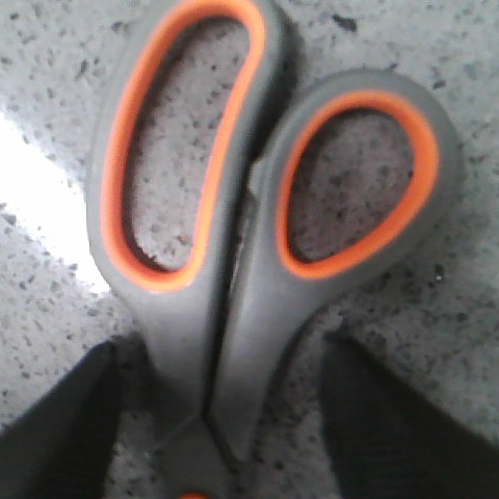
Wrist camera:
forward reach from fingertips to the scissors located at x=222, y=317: 6 mm
